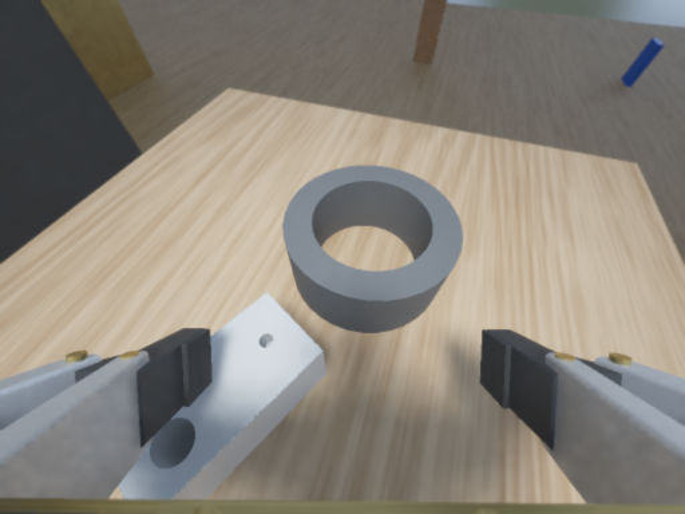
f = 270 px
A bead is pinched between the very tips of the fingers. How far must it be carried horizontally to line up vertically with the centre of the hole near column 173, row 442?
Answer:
2.8 inches
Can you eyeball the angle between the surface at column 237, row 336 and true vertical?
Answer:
90°
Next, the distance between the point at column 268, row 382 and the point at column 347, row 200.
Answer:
5.3 inches
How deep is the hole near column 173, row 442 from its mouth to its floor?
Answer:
1.2 inches
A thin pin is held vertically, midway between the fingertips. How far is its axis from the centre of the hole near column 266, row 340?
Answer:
1.5 inches
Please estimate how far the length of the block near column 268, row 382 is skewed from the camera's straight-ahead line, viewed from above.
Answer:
44°
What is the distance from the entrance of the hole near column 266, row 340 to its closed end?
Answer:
0.5 inches
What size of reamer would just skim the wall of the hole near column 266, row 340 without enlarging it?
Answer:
0.3 inches
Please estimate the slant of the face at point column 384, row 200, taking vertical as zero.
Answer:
0°
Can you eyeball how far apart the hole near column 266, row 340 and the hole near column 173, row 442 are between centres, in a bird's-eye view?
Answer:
1.9 inches
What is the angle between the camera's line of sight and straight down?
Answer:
35°
